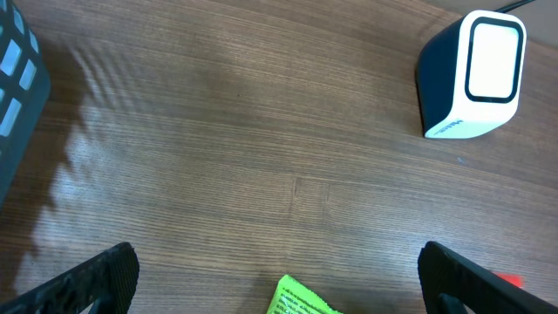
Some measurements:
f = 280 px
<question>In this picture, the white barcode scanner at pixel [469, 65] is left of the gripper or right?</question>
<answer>right</answer>
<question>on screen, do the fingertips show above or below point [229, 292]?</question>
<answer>above</answer>
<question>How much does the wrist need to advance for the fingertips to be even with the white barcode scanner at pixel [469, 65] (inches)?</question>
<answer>9.1 inches</answer>
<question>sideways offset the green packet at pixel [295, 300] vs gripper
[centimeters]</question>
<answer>1.4 centimeters right</answer>
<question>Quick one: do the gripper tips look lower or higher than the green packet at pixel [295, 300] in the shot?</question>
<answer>higher</answer>
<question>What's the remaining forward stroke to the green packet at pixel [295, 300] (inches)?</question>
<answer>3.9 inches</answer>
